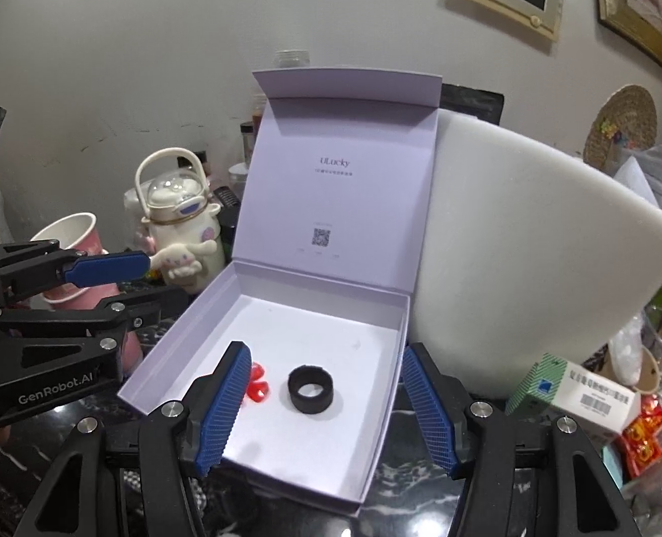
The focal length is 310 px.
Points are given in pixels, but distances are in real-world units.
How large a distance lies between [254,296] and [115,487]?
353 millimetres

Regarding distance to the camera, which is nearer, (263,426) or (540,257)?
(540,257)

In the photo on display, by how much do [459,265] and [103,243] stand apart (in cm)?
85.9

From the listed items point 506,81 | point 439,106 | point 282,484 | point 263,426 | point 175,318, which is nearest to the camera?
point 282,484

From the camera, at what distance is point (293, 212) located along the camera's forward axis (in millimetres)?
358

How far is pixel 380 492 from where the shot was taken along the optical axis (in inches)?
8.25

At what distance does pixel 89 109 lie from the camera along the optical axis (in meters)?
0.48

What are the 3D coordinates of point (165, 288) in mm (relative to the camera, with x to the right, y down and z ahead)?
(-88, 11, 148)

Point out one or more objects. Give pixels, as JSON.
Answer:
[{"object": "black ring", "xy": [310, 389]}]

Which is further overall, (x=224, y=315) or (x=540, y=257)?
(x=224, y=315)

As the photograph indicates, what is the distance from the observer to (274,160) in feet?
1.19

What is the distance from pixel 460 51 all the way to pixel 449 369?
50.7cm

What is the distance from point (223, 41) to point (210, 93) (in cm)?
10.5

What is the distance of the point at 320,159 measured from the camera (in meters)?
0.35

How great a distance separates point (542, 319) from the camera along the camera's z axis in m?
0.21

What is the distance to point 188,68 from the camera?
44.9 cm

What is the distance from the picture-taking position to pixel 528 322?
0.718 feet

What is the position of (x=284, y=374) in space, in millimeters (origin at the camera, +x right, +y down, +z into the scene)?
(-48, 111, 307)
